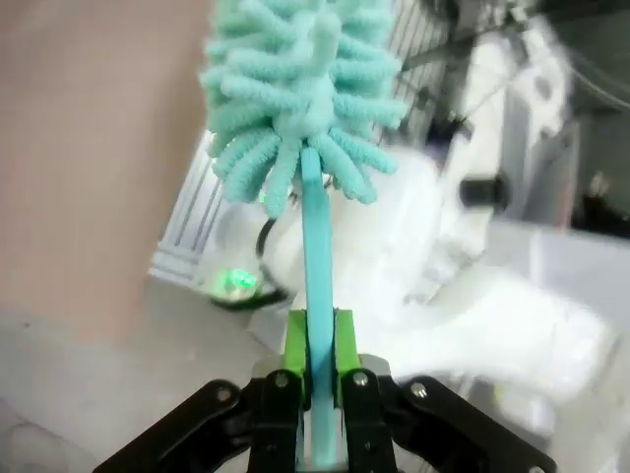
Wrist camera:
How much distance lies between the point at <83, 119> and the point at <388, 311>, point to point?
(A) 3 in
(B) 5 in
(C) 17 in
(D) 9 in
C

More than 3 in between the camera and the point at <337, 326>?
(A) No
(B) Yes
B

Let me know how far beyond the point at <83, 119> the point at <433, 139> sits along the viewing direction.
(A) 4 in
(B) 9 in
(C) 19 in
C

